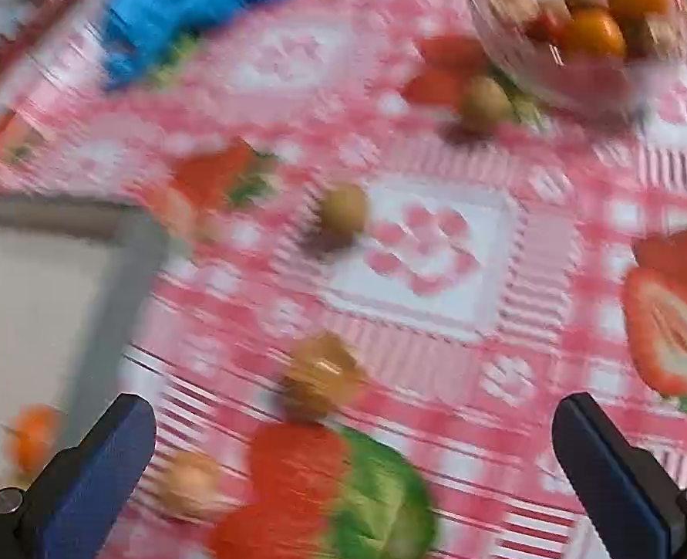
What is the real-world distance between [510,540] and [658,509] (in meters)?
0.098

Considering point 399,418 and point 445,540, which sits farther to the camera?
point 399,418

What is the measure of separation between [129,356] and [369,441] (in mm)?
123

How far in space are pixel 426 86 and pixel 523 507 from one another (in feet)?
0.710

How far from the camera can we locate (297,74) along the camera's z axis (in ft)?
0.926

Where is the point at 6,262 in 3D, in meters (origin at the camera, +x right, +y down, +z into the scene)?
(-0.241, -0.010, 0.277)

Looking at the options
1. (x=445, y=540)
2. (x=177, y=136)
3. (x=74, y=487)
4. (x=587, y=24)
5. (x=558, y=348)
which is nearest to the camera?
(x=74, y=487)

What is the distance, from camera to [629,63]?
0.587 ft

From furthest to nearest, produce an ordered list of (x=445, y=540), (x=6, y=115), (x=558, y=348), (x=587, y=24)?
1. (x=6, y=115)
2. (x=587, y=24)
3. (x=558, y=348)
4. (x=445, y=540)

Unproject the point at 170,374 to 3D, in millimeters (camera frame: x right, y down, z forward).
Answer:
(-81, 45, 209)

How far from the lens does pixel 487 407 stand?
0.168 meters

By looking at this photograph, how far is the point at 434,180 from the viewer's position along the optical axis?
219mm

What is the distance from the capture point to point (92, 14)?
0.366m

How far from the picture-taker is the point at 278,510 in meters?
0.169

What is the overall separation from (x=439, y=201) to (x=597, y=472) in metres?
0.152

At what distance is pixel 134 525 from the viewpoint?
179 mm

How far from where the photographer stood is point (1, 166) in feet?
1.062

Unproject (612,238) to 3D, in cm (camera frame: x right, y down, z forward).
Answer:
(11.7, -1.7, 18.3)

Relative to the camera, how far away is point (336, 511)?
0.164m

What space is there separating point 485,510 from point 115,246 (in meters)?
0.231

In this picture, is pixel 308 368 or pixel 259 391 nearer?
pixel 308 368

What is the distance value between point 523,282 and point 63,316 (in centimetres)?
24.3

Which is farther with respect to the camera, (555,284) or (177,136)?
(177,136)
